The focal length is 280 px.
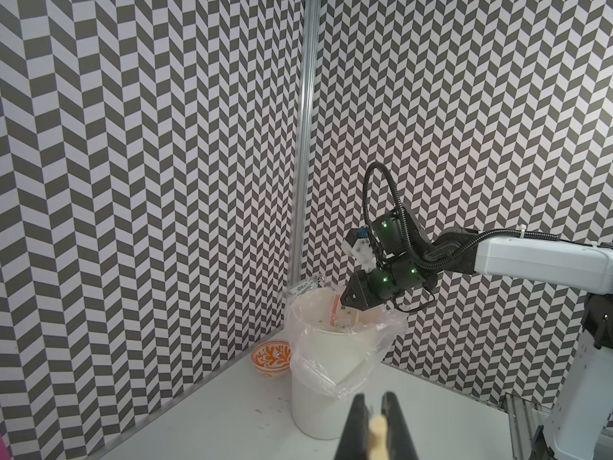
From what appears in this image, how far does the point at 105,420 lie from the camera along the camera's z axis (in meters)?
0.548

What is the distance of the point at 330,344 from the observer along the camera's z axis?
0.470 meters

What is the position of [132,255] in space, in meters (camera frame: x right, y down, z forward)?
(-0.289, 0.044, 0.537)

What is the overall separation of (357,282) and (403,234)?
0.398 feet

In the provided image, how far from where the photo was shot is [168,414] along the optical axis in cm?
60.1

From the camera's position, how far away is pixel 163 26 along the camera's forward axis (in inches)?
20.21

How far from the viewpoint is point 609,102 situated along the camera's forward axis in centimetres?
46.9

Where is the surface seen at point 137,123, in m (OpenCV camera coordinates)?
(-0.259, -0.156, 0.509)

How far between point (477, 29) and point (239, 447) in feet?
3.139

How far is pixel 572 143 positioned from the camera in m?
0.507

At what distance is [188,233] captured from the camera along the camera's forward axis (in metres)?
0.612

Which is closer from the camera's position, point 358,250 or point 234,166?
point 358,250

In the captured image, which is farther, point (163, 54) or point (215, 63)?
point (215, 63)

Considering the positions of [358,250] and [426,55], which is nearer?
[358,250]

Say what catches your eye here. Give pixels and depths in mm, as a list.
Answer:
- bin liner (327, 368): 477 mm
- smooth matt white tub (318, 411): 512 mm

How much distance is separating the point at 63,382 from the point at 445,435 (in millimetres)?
696

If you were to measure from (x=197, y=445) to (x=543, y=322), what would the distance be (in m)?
0.792

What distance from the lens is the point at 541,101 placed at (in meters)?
0.529
